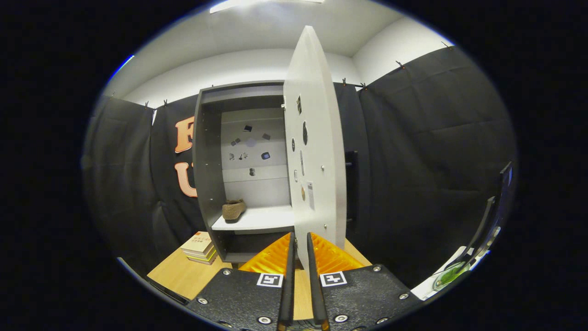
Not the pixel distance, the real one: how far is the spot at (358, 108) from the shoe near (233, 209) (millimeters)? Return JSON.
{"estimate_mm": 1134}
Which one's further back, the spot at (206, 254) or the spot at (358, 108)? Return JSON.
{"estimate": "spot at (358, 108)"}
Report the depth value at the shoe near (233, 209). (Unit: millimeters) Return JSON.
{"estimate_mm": 512}
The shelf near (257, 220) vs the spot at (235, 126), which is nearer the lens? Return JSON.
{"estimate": "shelf near (257, 220)"}
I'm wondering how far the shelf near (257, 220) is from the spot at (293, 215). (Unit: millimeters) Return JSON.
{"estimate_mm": 144}
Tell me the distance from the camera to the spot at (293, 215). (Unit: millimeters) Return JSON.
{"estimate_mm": 579}
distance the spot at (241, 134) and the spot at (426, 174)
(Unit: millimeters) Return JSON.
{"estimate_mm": 1124}
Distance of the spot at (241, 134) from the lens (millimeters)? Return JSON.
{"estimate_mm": 742}
